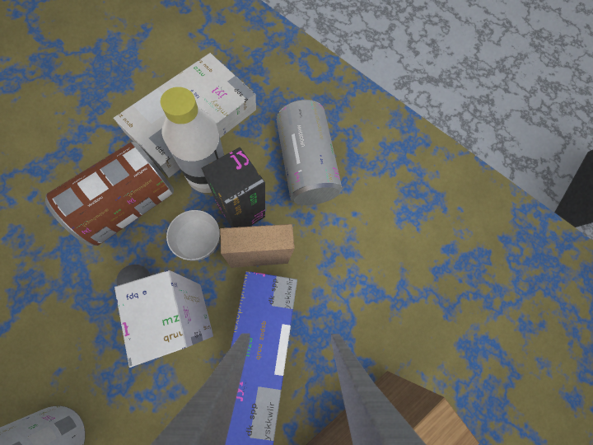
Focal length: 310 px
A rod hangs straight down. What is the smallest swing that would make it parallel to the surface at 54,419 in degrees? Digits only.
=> 0
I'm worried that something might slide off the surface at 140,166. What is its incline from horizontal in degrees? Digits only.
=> 18
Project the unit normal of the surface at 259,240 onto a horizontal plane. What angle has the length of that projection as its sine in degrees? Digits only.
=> 0
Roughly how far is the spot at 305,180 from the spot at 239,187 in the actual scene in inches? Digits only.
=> 4
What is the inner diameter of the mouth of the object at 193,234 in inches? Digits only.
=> 2
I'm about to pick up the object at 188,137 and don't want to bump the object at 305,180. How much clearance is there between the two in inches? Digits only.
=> 3
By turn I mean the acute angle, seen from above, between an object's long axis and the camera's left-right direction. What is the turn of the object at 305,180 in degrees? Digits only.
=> 80
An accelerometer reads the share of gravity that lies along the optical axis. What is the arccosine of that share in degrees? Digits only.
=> 18
